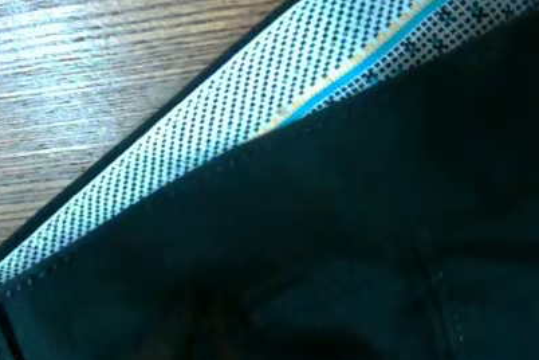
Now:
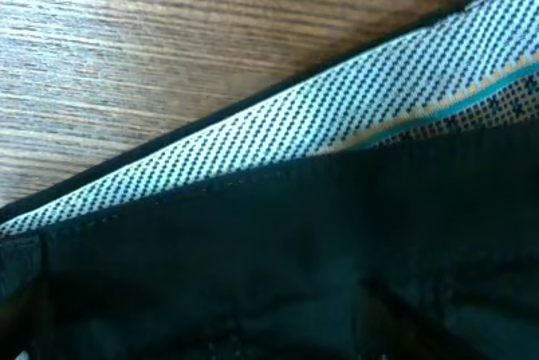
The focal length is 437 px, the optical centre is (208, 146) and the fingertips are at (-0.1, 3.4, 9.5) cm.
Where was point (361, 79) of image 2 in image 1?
[268, 58]
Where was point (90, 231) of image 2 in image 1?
[44, 281]
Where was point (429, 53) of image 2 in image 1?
[326, 13]
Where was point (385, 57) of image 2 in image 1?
[284, 30]
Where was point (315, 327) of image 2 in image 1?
[300, 312]
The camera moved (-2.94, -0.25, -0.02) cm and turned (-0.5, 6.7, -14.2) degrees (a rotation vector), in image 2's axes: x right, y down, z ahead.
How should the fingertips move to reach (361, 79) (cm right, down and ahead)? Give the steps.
In image 1: (268, 58)
Lens distortion: small
Corrected for the turn = (268, 58) rotated by (0.5, -6.7, 14.2) degrees = (237, 66)
Shift in x = 237 - 361 = -124 px
Pixels from centre = 237 - 208 = 29 px
Depth = (focal length * move right - pixels from centre * move ahead) / shift = (437 * (-2.94) - 29 * (-0.02)) / (-124) = (-1284.78 - (-0.58)) / (-124) = -1284.2 / (-124) = 10.4 cm
Right of the camera = (x - centre x) * depth / focal length = (361 - 208) * 10.4 / 437 = 3.6 cm
Down from the camera = (y - centre y) * depth / focal length = (79 - 146) * 10.4 / 437 = -1.6 cm
Offset = (right, down, depth) - fingertips = (3.6, -1.6, 10.4) - (-0.1, 3.4, 9.5) = (3.7, -5.0, 0.9) cm
Between the fingers? no
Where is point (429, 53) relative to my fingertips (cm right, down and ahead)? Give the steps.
In image 1: (326, 13)
Lens distortion: small
Corrected for the turn = (326, 13) rotated by (0.5, -6.7, 14.2) degrees = (302, 39)
Shift in x = 302 - 429 = -127 px
Pixels from centre = 302 - 208 = 94 px
Depth = (focal length * move right - pixels from centre * move ahead) / shift = (437 * (-2.94) - 94 * (-0.02)) / (-127) = (-1284.78 - (-1.88)) / (-127) = -1282.9 / (-127) = 10.1 cm
Right of the camera = (x - centre x) * depth / focal length = (429 - 208) * 10.1 / 437 = 5.1 cm
Down from the camera = (y - centre y) * depth / focal length = (53 - 146) * 10.1 / 437 = -2.1 cm
Offset = (right, down, depth) - fingertips = (5.1, -2.1, 10.1) - (-0.1, 3.4, 9.5) = (5.2, -5.5, 0.6) cm
Between the fingers? no
